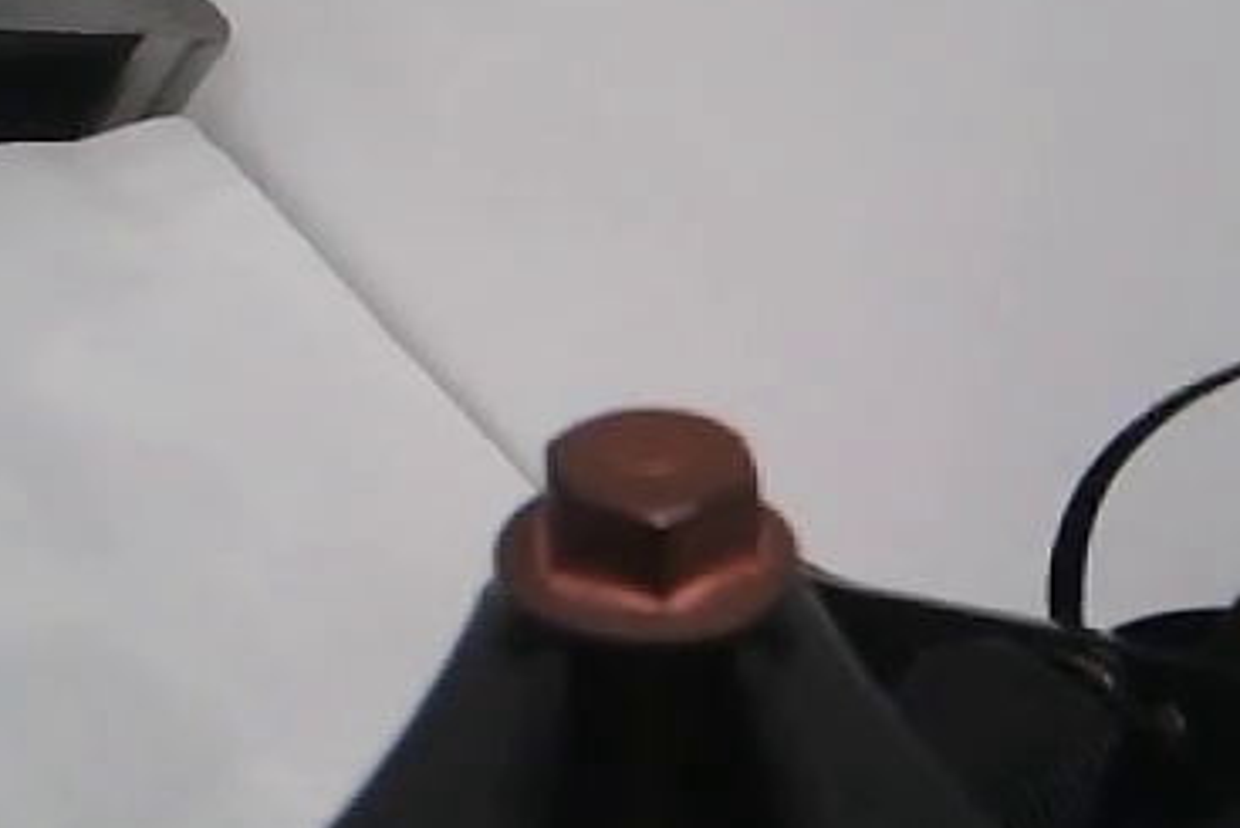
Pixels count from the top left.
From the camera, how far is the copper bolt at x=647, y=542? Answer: Roughly 4.0 inches from the viewpoint.
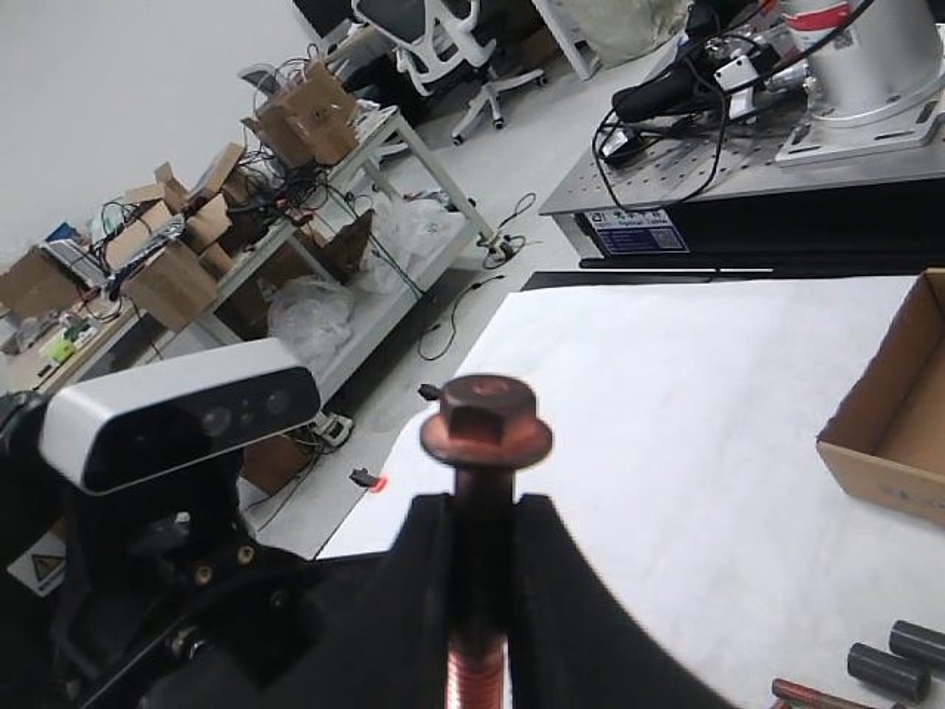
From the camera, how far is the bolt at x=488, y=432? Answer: Roughly 4.1 inches from the viewpoint.
